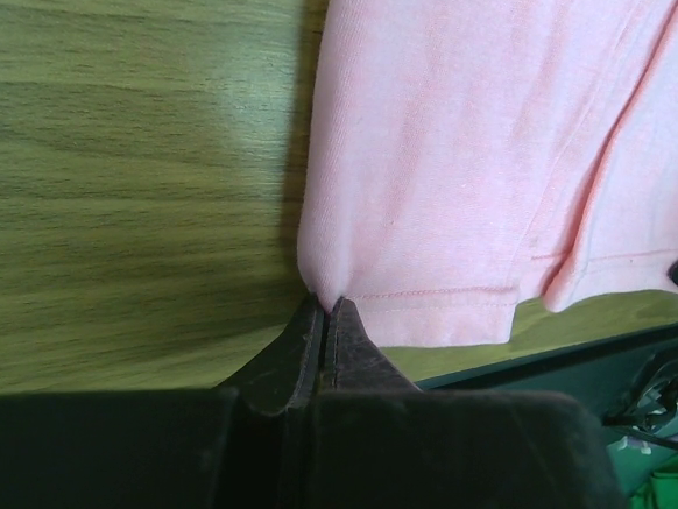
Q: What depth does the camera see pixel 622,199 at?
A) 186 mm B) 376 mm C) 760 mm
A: A
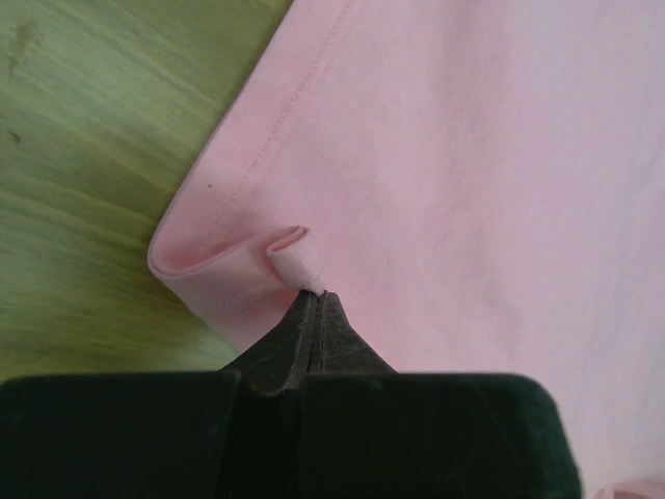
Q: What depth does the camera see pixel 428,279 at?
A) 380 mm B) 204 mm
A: B
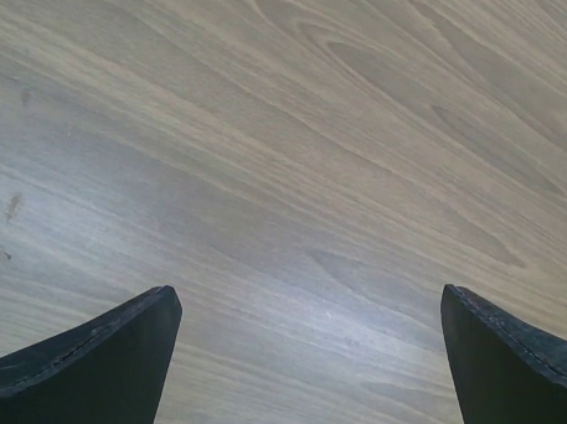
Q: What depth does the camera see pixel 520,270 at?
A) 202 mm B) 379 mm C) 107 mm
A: B
